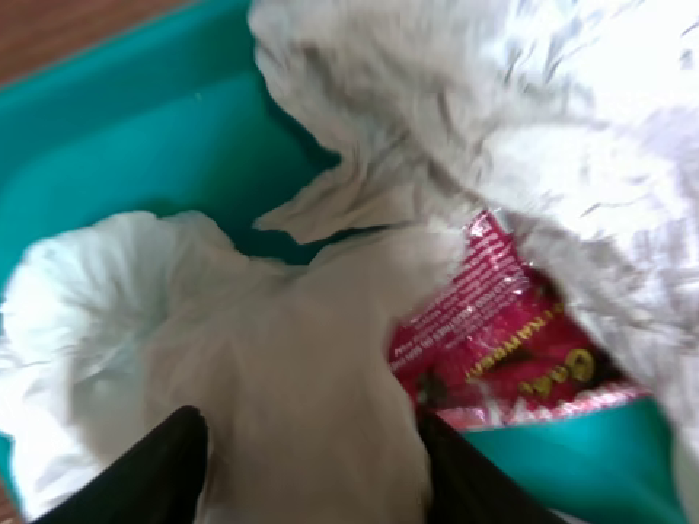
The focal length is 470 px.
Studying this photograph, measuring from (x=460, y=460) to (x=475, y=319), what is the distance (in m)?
0.044

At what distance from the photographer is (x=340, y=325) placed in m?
0.097

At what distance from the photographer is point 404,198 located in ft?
0.352

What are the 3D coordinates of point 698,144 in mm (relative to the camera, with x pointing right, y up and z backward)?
(70, 24, -101)

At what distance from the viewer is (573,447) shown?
13.8 cm

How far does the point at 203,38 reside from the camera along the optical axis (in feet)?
0.344

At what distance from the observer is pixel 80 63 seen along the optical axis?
103 mm

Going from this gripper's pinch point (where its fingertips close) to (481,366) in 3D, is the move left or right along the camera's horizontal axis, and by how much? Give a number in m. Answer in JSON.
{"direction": "right", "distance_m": 0.040}

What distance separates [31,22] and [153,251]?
2.72 inches

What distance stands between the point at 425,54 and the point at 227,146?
0.175ft

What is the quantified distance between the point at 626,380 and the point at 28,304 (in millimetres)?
140

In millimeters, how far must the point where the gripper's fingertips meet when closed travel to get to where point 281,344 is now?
18

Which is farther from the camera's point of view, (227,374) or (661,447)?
(661,447)

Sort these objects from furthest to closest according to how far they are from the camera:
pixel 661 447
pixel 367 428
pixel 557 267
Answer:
pixel 661 447 > pixel 557 267 > pixel 367 428

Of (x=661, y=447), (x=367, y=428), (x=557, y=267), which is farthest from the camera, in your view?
(x=661, y=447)

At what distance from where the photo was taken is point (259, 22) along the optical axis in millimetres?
102

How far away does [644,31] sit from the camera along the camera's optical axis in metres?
0.099

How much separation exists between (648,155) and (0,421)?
6.56 inches

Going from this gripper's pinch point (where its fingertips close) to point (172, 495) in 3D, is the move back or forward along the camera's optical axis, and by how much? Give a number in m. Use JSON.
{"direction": "back", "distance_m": 0.022}

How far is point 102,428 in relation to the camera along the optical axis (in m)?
0.112

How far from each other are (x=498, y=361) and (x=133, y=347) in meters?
0.089

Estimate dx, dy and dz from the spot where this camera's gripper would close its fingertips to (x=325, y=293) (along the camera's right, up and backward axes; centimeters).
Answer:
(0.4, 2.7, -0.8)

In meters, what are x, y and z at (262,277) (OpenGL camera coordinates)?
(-0.022, -0.004, -0.117)

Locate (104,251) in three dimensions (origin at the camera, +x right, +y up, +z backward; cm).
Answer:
(-6.1, 0.3, -11.2)

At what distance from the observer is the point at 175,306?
0.117m

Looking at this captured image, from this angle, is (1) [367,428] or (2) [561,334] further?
(2) [561,334]
